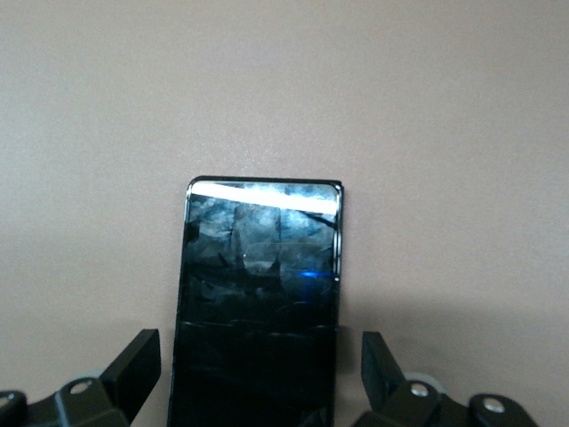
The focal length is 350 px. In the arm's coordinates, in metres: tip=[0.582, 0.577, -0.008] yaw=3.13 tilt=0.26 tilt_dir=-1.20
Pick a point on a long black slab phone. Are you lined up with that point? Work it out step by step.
Long black slab phone: at (258, 294)
Going straight down, the gripper lands at: (264, 340)
Error right in the picture ~ -0.001 m
Error up in the picture ~ 0.023 m
Picture right, in the arm's axes = (cos(yaw), sin(yaw)) = (cos(3.13), sin(3.13)) = (-1.000, 0.012)
Picture up, in the arm's axes = (-sin(yaw), cos(yaw)) = (-0.012, -1.000)
Move = error right * picture right + error up * picture up = -0.001 * (-1.000, 0.012) + 0.023 * (-0.012, -1.000) = (0.001, -0.023) m
Target = tip + move = (0.582, 0.577) + (0.001, -0.023) = (0.583, 0.554) m
Length of the move = sqrt(0.001**2 + (-0.023)**2) = 0.023 m
Lined up (within 0.02 m)? 0.023 >= 0.02, so no
